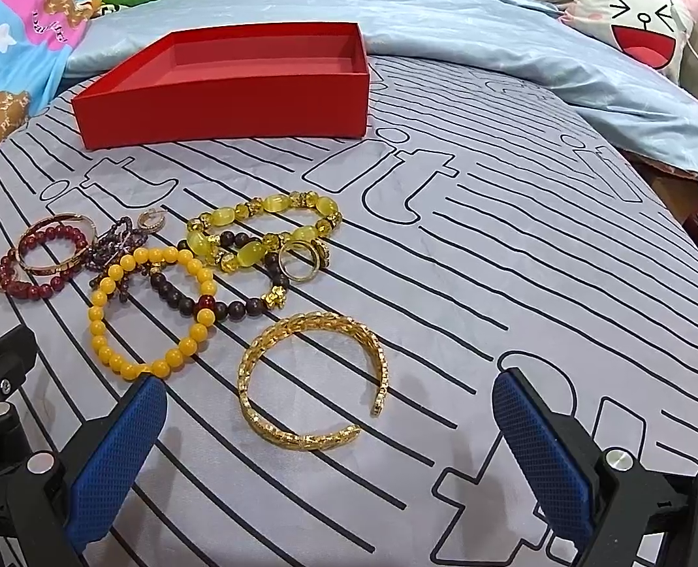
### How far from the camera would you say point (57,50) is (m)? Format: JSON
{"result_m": 0.428}

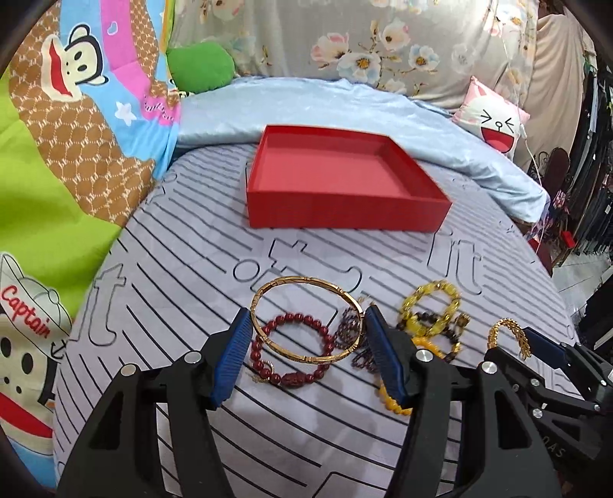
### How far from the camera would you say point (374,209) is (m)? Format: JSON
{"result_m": 0.249}

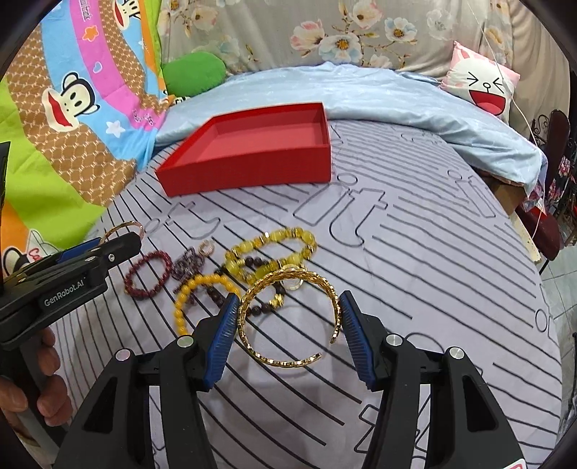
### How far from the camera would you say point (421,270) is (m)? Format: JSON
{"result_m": 0.172}

